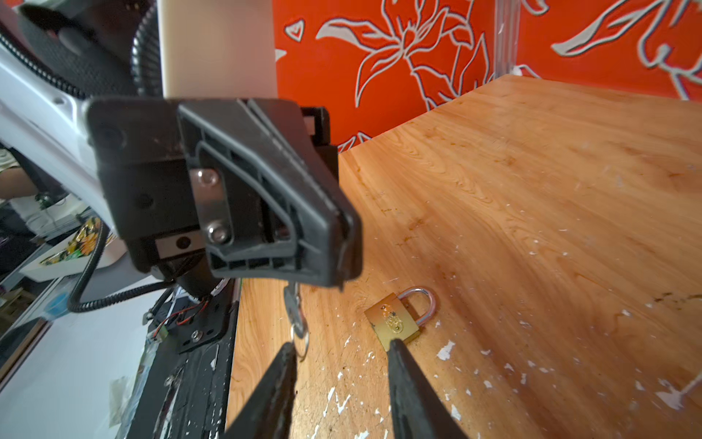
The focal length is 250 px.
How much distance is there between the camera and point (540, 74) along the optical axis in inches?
22.68

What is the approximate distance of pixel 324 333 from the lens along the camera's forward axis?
28.4 centimetres

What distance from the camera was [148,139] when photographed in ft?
0.283

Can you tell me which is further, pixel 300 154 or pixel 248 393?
pixel 248 393

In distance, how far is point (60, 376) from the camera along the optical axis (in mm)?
378

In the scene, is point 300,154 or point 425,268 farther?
point 425,268

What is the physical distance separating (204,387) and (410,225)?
322 millimetres

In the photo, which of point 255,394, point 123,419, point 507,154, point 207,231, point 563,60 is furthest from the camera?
point 563,60

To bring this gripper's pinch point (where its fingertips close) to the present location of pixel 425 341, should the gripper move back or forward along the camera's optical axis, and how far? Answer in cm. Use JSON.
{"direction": "forward", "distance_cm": 14.8}

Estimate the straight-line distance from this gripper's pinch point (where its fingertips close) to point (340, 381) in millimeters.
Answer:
182

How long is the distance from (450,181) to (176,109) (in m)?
0.394

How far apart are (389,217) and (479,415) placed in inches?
9.61

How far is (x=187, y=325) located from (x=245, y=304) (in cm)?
9.0

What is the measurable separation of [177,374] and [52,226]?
3.780 ft

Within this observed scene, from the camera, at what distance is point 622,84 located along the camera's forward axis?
44.2 cm

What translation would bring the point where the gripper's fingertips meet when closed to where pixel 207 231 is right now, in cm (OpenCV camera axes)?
(-5.2, -4.3, 0.2)

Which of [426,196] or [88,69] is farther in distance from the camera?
[426,196]

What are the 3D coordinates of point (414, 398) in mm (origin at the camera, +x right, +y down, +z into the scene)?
(19, 47, 65)

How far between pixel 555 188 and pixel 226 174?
1.305 feet

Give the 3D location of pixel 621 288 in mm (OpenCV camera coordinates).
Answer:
(250, 65, 220)

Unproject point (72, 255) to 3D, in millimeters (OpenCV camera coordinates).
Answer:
(-741, 112, 674)

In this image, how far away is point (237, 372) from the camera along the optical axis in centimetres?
28.6

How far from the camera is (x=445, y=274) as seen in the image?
0.288 meters

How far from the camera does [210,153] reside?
3.31 inches

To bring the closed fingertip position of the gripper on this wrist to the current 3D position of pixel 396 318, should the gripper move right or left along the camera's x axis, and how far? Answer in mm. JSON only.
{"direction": "right", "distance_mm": 57}

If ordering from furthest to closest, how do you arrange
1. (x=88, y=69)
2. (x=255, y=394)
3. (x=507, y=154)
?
(x=507, y=154)
(x=88, y=69)
(x=255, y=394)

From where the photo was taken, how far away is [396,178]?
0.461m
